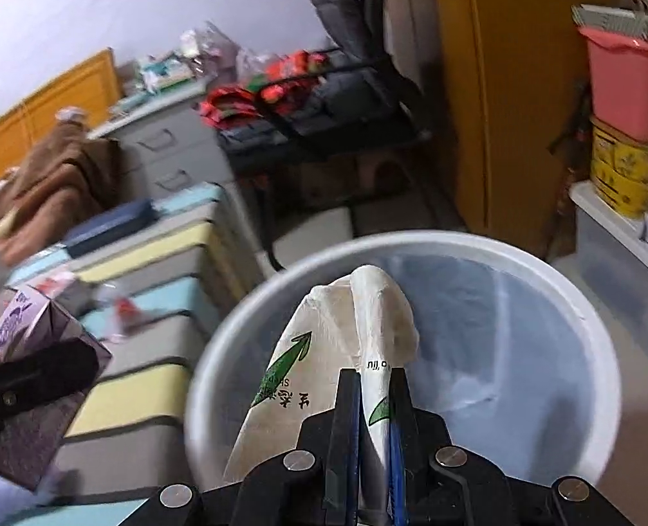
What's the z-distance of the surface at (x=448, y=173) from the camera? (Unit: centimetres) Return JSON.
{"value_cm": 100.2}

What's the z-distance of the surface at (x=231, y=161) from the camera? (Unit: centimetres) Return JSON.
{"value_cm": 89.3}

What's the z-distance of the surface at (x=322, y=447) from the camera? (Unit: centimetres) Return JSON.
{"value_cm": 7.8}

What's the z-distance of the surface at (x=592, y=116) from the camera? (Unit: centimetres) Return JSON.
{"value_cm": 64.9}

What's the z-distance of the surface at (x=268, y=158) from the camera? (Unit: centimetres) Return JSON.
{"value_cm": 86.5}

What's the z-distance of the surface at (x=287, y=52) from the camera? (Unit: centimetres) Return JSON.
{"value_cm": 132.1}

